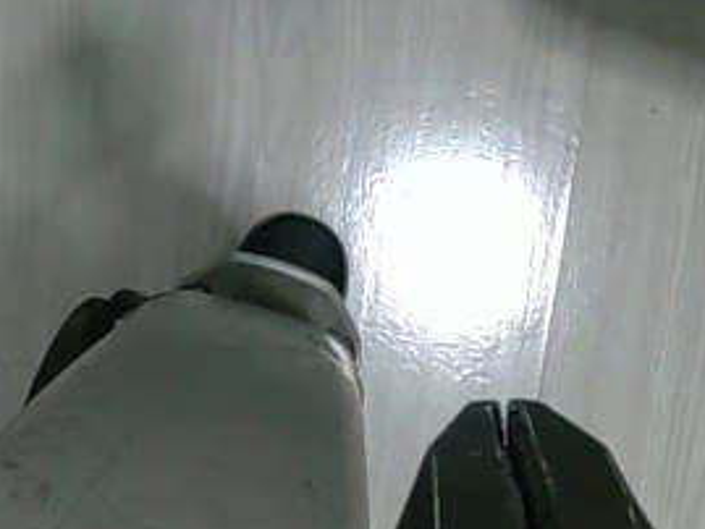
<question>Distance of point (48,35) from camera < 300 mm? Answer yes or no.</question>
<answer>no</answer>
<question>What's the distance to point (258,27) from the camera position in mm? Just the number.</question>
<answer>615</answer>
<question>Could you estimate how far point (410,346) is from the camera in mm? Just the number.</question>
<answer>636</answer>
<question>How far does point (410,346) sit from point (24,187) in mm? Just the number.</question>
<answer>242</answer>
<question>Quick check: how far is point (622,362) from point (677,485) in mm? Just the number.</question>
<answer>92</answer>
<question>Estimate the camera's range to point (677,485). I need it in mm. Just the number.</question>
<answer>666</answer>
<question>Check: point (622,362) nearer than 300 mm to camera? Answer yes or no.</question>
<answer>no</answer>
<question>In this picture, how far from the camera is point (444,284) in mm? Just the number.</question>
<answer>634</answer>
